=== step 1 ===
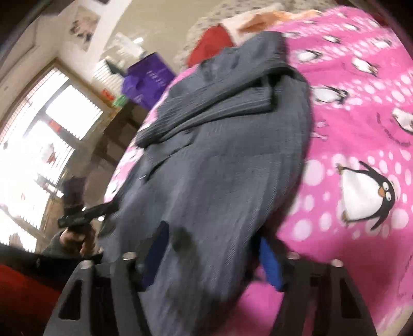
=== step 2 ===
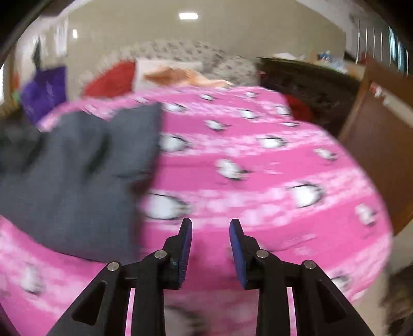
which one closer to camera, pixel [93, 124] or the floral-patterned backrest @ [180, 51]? pixel [93, 124]
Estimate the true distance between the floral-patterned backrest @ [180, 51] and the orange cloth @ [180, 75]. 31.9 cm
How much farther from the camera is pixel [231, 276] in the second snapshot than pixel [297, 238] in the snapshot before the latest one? 4.2 cm
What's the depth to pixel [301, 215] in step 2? 17.1 cm
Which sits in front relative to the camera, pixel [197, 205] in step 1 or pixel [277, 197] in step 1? pixel [277, 197] in step 1
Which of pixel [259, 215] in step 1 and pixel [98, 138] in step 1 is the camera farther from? pixel [98, 138] in step 1
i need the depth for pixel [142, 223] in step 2 17.0 cm
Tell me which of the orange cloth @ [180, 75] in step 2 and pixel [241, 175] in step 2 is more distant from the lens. the orange cloth @ [180, 75] in step 2
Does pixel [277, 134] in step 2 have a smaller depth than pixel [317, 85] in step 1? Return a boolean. false
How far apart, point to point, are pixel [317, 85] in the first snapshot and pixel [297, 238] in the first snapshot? 20.4 cm
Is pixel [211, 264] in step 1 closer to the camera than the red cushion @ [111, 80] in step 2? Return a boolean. true
